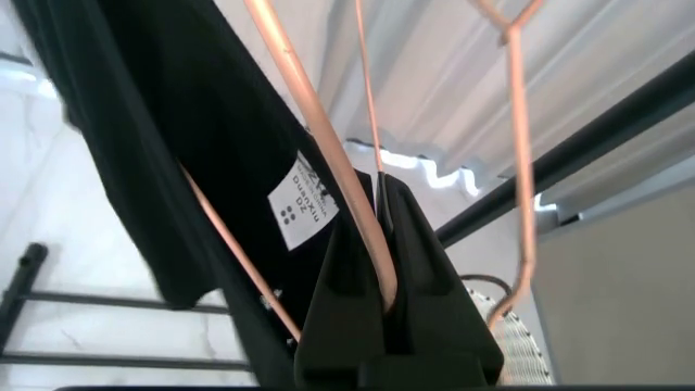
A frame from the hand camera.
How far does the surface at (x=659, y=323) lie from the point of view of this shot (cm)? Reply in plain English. From the lens, the surface at (x=659, y=323) is about 100.4cm away.
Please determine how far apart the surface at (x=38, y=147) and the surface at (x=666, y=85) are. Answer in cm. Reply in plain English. distance from the surface at (x=38, y=147) to the surface at (x=666, y=85) is roughly 139.3cm
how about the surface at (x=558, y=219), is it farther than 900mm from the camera yes
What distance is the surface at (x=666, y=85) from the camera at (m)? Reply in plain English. The distance between the lens and the surface at (x=666, y=85) is 0.161m.
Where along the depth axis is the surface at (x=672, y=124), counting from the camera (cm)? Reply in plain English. From the lens, the surface at (x=672, y=124) is about 116.9cm away.
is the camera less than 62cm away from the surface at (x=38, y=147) no
